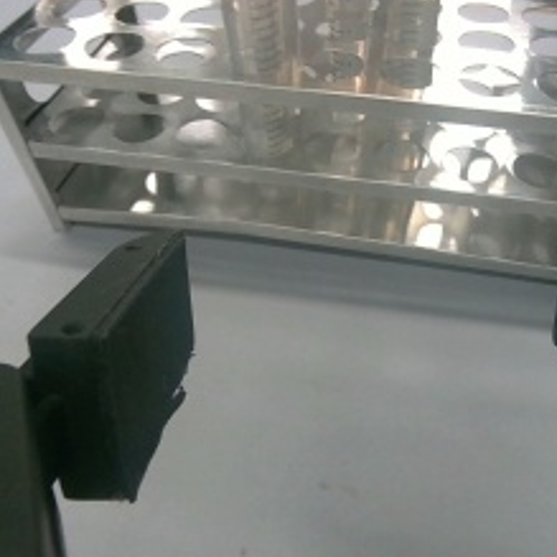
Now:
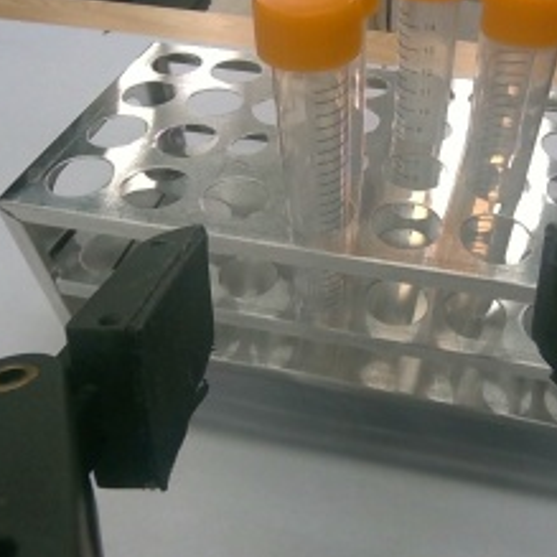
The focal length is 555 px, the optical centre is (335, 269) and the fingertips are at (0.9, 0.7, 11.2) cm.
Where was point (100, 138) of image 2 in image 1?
[62, 12]
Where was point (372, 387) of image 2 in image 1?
[325, 233]
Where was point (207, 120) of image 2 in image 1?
out of view
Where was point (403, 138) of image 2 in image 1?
[336, 9]
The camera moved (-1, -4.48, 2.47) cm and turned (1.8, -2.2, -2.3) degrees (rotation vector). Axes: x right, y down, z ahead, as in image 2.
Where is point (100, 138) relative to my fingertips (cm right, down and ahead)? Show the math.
Same point in image 1: (62, 12)
Lens distortion: small
With the camera's turn undone = (62, 12) rotated by (-1.8, 2.2, 2.3) degrees = (101, 27)
Shift in y = 27 - 138 = -111 px
Pixels from centre = 27 - 269 = -242 px
Depth = (focal length * move down - pixels from centre * move ahead) / shift = (555 * (-4.48) - (-242) * 2.47) / (-111) = (-2486.4 - (-597.74)) / (-111) = -1888.66 / (-111) = 17.0 cm
Right of the camera = (x - centre x) * depth / focal length = (100 - 335) * 17.0 / 555 = -7.2 cm
Down from the camera = (y - centre y) * depth / focal length = (138 - 269) * 17.0 / 555 = -4.0 cm
Offset = (right, down, depth) - fingertips = (-7.2, -4.0, 17.0) - (0.9, 0.7, 11.2) = (-8.1, -4.7, 5.8) cm
If I closed now, would that point be between the fingertips? no
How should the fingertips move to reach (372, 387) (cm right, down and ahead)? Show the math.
Same point in image 1: (325, 233)
Lens distortion: small
With the camera's turn undone = (325, 233) rotated by (-1.8, 2.2, 2.3) degrees = (347, 251)
Shift in y = 251 - 387 = -136 px
Pixels from centre = 251 - 269 = -18 px
Depth = (focal length * move down - pixels from centre * move ahead) / shift = (555 * (-4.48) - (-18) * 2.47) / (-136) = (-2486.4 - (-44.46)) / (-136) = -2441.94 / (-136) = 18.0 cm
Right of the camera = (x - centre x) * depth / focal length = (372 - 335) * 18.0 / 555 = 1.2 cm
Down from the camera = (y - centre y) * depth / focal length = (387 - 269) * 18.0 / 555 = 3.8 cm
Offset = (right, down, depth) - fingertips = (1.2, 3.8, 18.0) - (0.9, 0.7, 11.2) = (0.3, 3.1, 6.8) cm
If I closed now, would that point be between the fingertips? no
